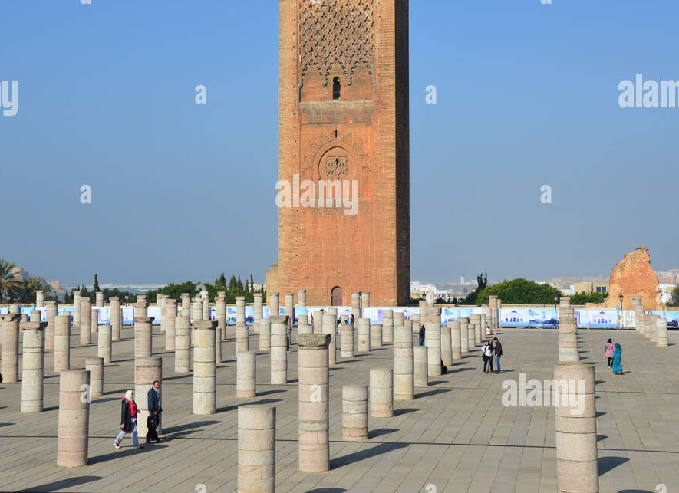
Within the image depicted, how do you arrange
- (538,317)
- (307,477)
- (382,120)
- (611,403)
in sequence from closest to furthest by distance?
1. (307,477)
2. (611,403)
3. (538,317)
4. (382,120)

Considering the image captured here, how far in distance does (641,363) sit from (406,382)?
37.3 feet

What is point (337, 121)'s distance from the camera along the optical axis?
5830cm

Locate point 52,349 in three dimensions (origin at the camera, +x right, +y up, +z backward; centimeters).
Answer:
(-1020, -365, -3298)

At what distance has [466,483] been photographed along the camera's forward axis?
12072mm

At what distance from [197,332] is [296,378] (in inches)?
230

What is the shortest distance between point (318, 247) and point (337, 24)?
14.0 meters

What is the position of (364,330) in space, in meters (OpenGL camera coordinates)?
(0.91, -3.00, -33.59)

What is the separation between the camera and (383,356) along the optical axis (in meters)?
31.3

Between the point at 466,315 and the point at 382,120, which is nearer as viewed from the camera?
the point at 466,315

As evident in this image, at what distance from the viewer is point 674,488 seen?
11.9 metres

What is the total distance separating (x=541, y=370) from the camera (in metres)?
26.5

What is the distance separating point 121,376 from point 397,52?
38514 millimetres

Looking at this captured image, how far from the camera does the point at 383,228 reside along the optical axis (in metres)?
57.8

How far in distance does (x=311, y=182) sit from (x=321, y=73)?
6.88m

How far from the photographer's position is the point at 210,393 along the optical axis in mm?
18572

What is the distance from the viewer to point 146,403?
1613cm

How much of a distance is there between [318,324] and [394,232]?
2355cm

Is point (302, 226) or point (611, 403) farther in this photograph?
point (302, 226)

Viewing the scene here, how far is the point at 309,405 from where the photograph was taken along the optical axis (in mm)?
13204

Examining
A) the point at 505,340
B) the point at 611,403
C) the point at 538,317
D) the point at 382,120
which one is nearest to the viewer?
the point at 611,403

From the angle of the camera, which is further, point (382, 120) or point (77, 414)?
point (382, 120)

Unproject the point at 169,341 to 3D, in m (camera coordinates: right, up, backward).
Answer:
(-6.15, -3.45, -33.77)
